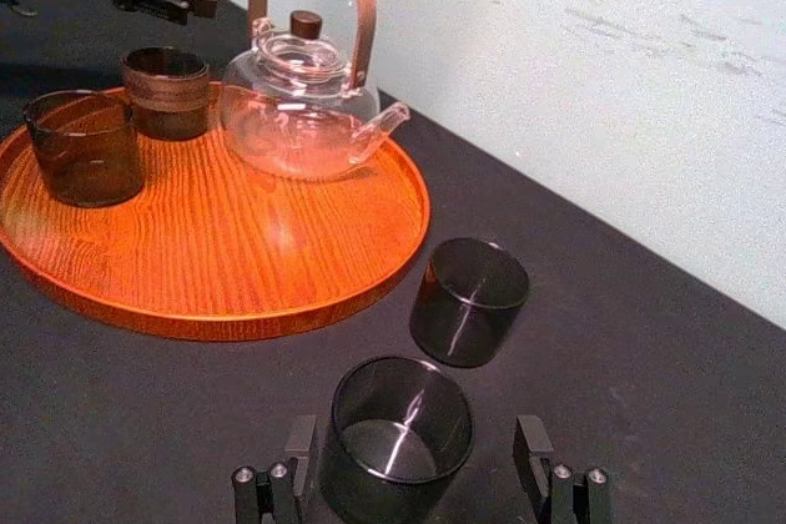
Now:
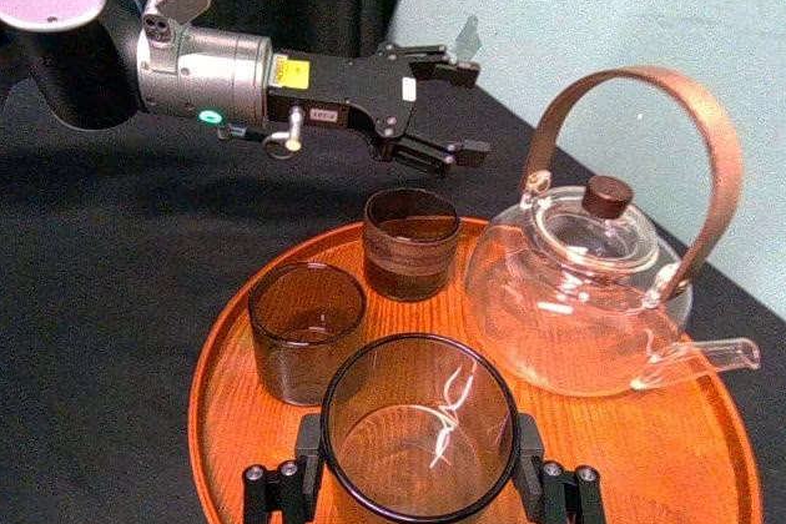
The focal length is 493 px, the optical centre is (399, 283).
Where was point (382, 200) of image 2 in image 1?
[137, 54]
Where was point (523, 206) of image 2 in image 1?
[254, 49]
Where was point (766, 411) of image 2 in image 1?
[444, 180]
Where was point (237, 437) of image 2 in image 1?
[40, 229]
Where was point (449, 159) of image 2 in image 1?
[184, 4]
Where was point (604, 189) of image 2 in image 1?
[302, 16]
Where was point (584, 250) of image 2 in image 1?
[299, 62]
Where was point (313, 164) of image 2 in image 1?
[60, 51]
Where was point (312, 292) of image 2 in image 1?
[85, 122]
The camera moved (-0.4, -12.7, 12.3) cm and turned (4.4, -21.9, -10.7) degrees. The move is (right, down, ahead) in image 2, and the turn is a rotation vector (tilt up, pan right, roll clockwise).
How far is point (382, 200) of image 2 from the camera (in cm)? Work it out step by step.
Match in image 1: (137, 54)
Lens distortion: small
With the camera's turn undone = (137, 54) rotated by (-4.4, 21.9, 10.7) degrees = (386, 96)
Shift in y = 96 - 200 = -104 px
Pixels from centre = 96 - 283 = -187 px
Depth = (focal length · move down - pixels from centre · move ahead) / shift = (493 · (-12.7) - (-187) · 12.3) / (-104) = (-6261.1 - (-2300.1)) / (-104) = -3961 / (-104) = 38.1 cm
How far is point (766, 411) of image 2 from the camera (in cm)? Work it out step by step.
Match in image 1: (444, 180)
Lens distortion: small
With the camera's turn undone = (444, 180) rotated by (-4.4, 21.9, 10.7) degrees = (666, 239)
Shift in y = 239 - 411 = -172 px
Pixels from centre = 239 - 283 = -44 px
Depth = (focal length · move down - pixels from centre · move ahead) / shift = (493 · (-12.7) - (-44) · 12.3) / (-172) = (-6261.1 - (-541.2)) / (-172) = -5719.9 / (-172) = 33.3 cm
